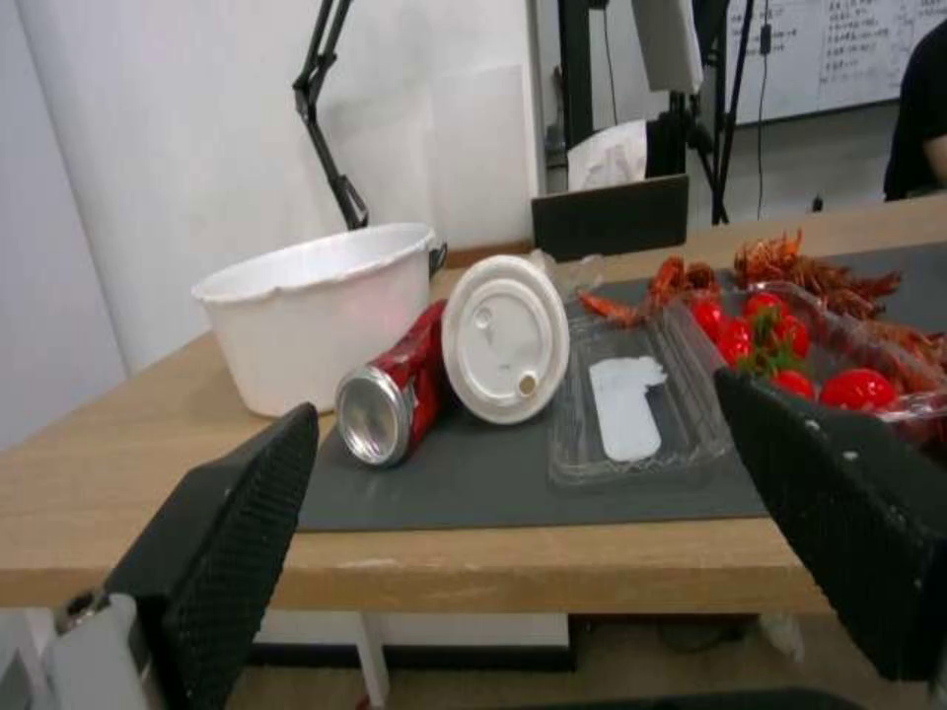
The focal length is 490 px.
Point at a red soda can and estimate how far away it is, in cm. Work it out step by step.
Pixel: (393, 397)
Edges: (380, 355), (435, 420)
Size in the image = √((435 - 380)² + (420 - 355)²) = 85 px
Actual size ≈ 5.7 cm
Distance from the camera = focal length · actual size / size in the image = 490 · 5.7 / 85 = 32.9 cm
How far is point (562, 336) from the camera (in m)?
0.335
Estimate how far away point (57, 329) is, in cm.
90.1
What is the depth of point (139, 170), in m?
0.940
